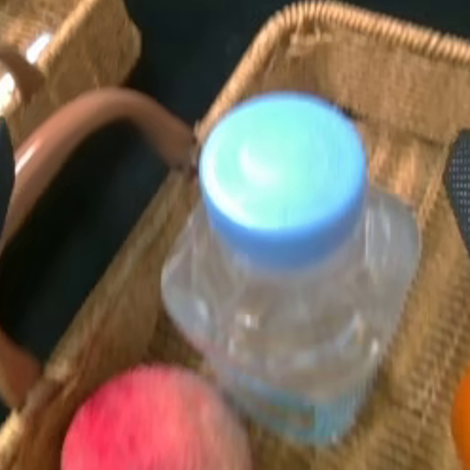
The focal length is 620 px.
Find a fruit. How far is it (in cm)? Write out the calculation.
Pixel: (156, 448)
Edge pixels: (69, 433), (245, 433)
Span in pixels = 245 - 69 = 176 px
Real span: about 6.0 cm
Depth = focal length * real span / span in pixels = 620 * 6.0 / 176 = 21.1 cm
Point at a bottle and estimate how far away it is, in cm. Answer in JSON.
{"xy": [290, 266], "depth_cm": 12.1}
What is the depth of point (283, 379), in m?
0.141
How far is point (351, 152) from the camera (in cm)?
11.6
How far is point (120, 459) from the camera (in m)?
0.193
